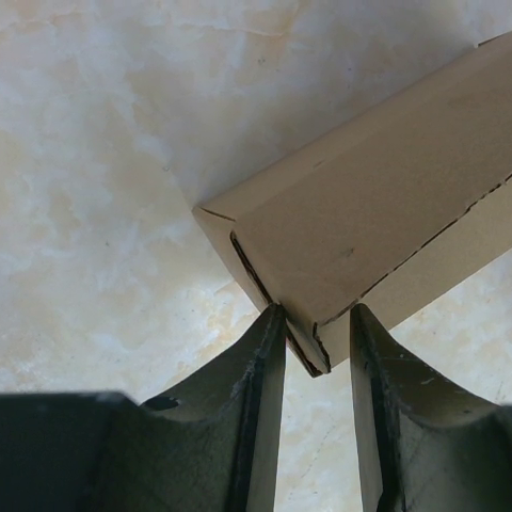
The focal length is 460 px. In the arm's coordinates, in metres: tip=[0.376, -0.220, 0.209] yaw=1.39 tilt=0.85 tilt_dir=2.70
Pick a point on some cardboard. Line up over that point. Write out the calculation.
Cardboard: at (378, 216)
Spot straight below the gripper: (318, 315)
Error right in the picture: about 0.023 m
Error up in the picture: about 0.033 m
Picture right, in the arm's axes = (cos(yaw), sin(yaw)) = (cos(1.39), sin(1.39)) = (0.180, 0.984)
Picture up, in the arm's axes = (-sin(yaw), cos(yaw)) = (-0.984, 0.180)
Move = error right * picture right + error up * picture up = 0.023 * (0.180, 0.984) + 0.033 * (-0.984, 0.180) = (-0.028, 0.029) m
Goal = tip + move = (0.376, -0.220) + (-0.028, 0.029) = (0.348, -0.191) m
Distance to move = sqrt((-0.028)^2 + 0.029^2) = 0.040 m
Lined up before moving (within 0.02 m)? 0.040 >= 0.02, so no
